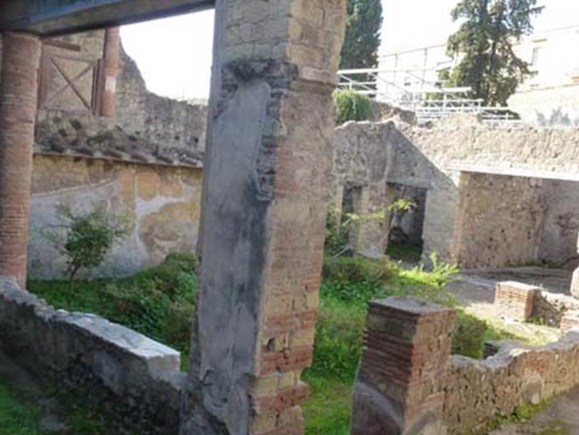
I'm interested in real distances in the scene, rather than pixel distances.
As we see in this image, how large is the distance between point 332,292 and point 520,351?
15.7 ft

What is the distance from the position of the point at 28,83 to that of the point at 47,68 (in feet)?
16.6

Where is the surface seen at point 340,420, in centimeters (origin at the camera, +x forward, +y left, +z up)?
(618, -46, -185)

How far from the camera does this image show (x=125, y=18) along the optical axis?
5782 millimetres

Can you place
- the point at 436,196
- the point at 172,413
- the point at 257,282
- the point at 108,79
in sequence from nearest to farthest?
the point at 257,282, the point at 172,413, the point at 108,79, the point at 436,196

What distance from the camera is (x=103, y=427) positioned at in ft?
16.6

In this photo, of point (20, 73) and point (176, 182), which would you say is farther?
point (176, 182)

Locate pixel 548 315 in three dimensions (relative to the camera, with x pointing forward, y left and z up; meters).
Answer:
(12.01, -4.55, -1.73)

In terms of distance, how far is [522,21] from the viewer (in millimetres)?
25732

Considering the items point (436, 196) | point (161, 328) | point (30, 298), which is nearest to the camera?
point (30, 298)

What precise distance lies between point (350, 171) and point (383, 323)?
1352 cm

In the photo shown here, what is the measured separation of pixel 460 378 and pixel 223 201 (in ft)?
9.26

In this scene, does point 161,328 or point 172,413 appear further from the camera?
point 161,328

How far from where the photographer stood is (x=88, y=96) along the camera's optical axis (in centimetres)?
1257

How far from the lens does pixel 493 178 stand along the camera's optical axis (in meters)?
18.7

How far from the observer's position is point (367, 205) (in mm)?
18793

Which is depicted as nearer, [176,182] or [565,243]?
[176,182]

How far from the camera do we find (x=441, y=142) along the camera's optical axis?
59.2 ft

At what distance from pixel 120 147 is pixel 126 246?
1.45 metres

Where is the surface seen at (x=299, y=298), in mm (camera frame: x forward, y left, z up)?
(4017, -59, -476)

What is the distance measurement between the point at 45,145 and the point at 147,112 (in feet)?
21.4

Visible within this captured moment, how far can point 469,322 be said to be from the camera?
865 centimetres

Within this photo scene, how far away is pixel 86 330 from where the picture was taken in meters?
5.47
